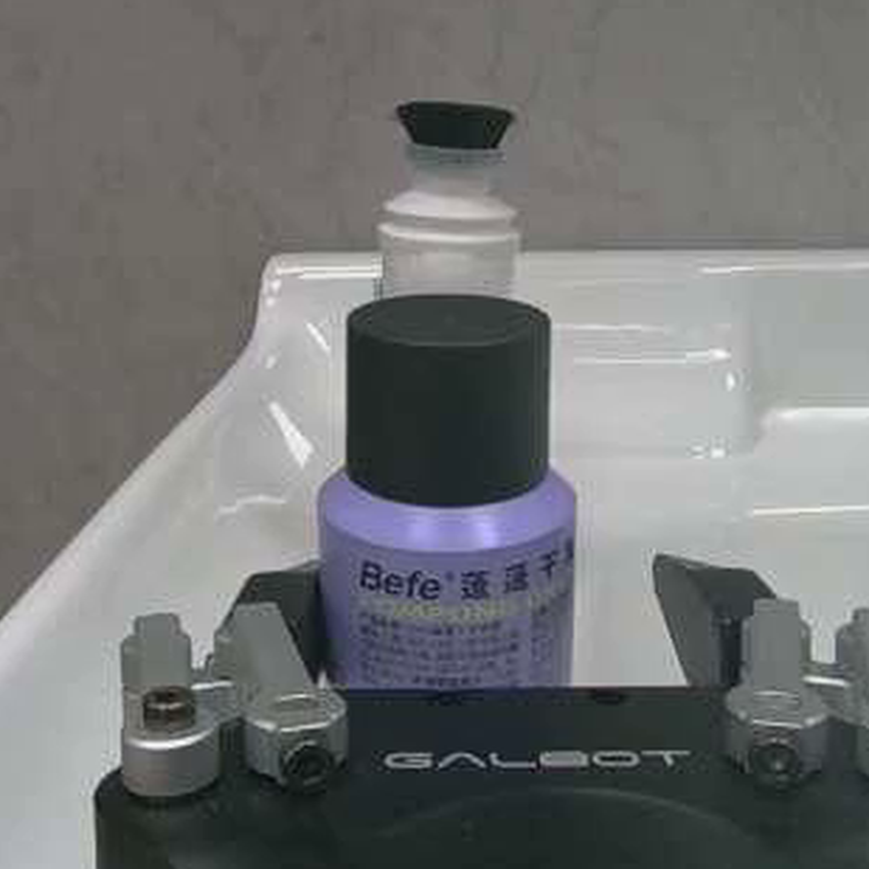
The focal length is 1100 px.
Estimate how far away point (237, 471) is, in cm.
36.0
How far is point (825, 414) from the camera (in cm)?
48.3
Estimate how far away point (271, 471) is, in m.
0.376
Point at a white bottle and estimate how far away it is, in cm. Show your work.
Pixel: (451, 229)
Edge pixels: (385, 199), (498, 197)
Apparent size = √((498 - 385)² + (199 - 197)²) = 113 px
True size ≈ 3.1 cm
Depth = focal length × true size / apparent size = 1100 × 3.1 / 113 = 30.2 cm
